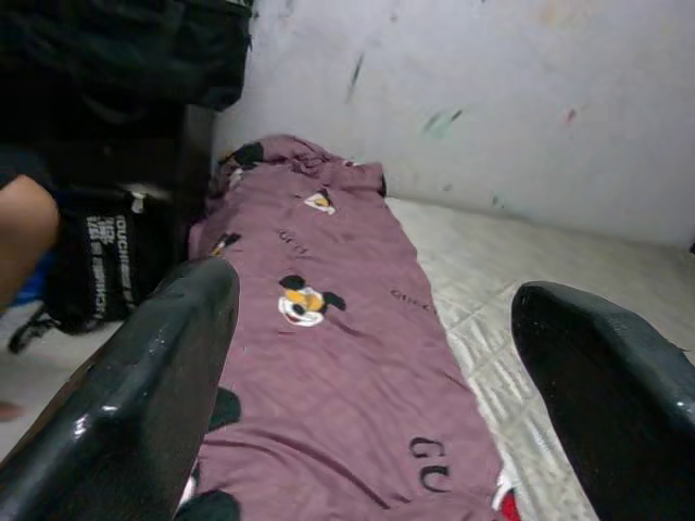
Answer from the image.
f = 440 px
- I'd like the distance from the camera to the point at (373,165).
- It's 1326 mm away.
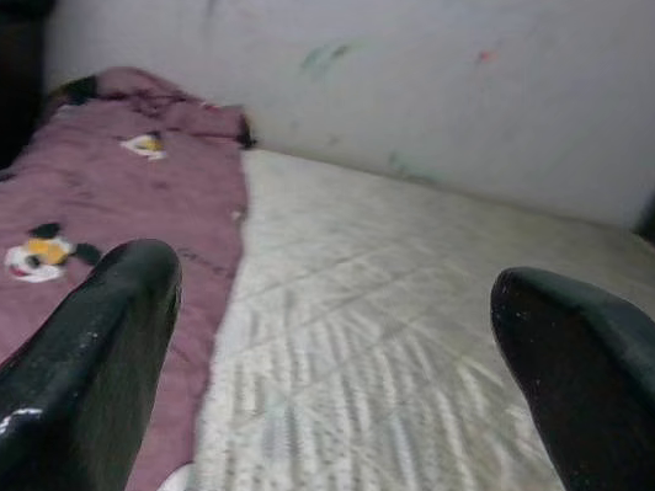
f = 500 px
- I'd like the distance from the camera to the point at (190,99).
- It's 1254 mm away.
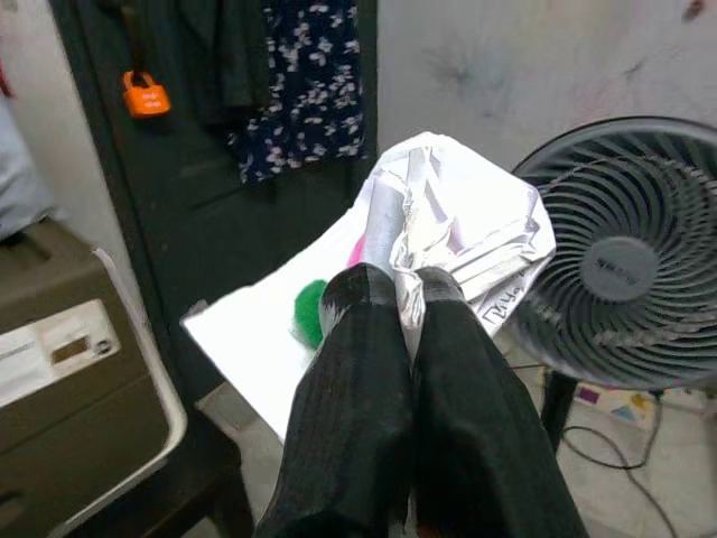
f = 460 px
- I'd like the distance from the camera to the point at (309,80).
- It's 1051 mm away.
